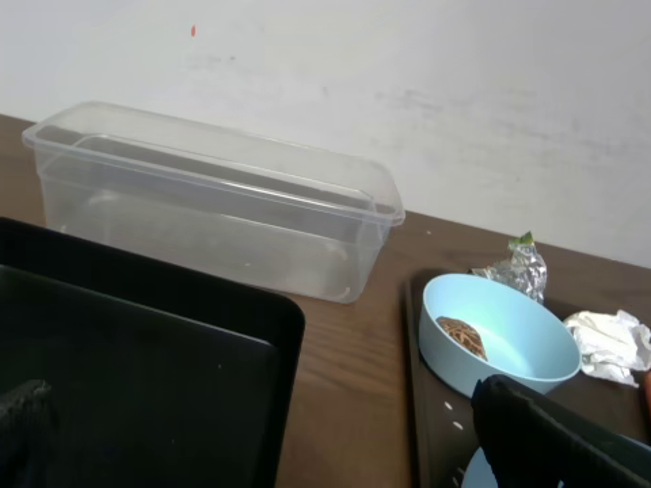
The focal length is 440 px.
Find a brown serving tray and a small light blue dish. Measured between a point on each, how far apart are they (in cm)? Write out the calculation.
Brown serving tray: at (609, 401), depth ≈ 35.1 cm
Small light blue dish: at (530, 347), depth ≈ 36.2 cm
Offset in the image plane ≈ 7.1 cm
Depth offset = 36.2 − 35.1 = 1.1 cm
Straight-line distance = √(offset in the image plane² + depth offset²) = √(7.1² + 1.1²) = 7.2 cm
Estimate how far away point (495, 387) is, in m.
0.09
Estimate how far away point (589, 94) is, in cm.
51.0
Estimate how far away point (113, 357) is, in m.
0.30
